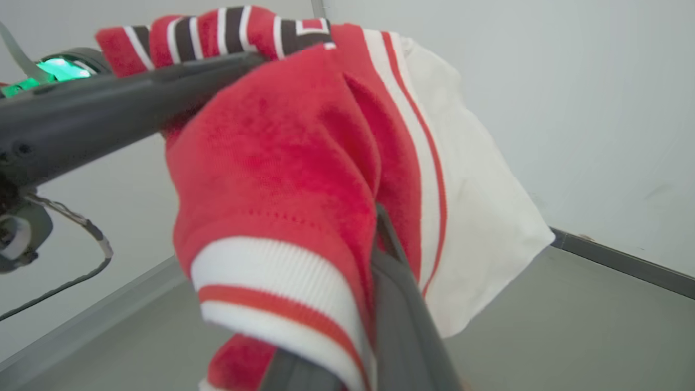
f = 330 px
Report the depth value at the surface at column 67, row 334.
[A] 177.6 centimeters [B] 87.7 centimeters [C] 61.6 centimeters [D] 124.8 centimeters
C

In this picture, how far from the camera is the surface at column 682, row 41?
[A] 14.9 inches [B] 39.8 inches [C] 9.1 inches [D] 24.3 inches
A

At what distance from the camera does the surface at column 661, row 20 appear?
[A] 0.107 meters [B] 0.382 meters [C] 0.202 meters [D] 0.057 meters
B

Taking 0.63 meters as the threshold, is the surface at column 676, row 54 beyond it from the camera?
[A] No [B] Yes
A

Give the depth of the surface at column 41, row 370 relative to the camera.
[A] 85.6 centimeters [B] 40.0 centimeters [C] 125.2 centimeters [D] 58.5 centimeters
D

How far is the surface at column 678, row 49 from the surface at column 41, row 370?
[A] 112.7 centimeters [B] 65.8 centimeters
A

